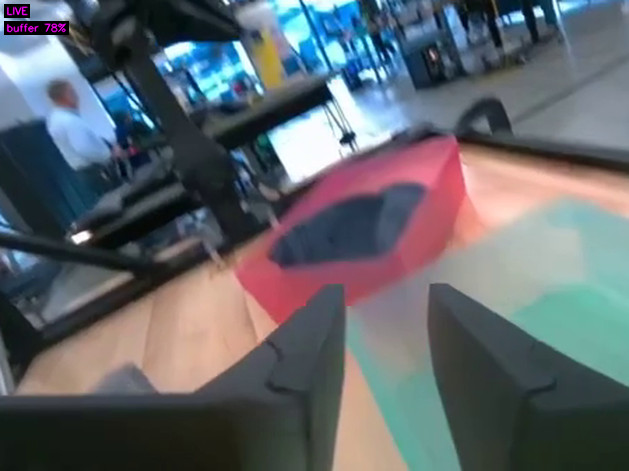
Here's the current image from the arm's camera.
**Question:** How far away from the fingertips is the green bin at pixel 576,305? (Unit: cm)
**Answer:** 26.6 centimetres

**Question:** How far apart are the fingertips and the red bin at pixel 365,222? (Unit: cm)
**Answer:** 32.7 centimetres

